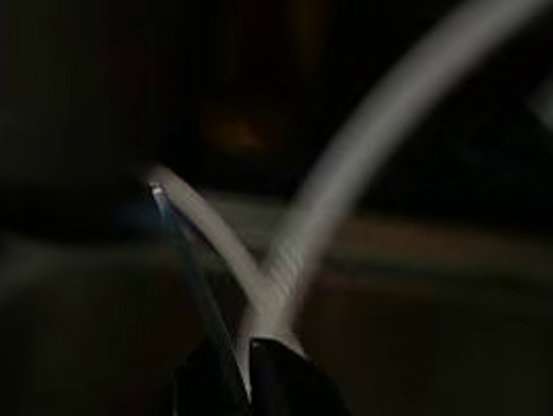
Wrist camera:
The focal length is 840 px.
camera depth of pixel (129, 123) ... 32.9 cm
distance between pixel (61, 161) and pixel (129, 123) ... 3.1 cm
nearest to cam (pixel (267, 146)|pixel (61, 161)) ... Pixel (61, 161)
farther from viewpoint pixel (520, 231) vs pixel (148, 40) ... Pixel (520, 231)
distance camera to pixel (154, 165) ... 35.2 cm
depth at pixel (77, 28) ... 29.5 cm
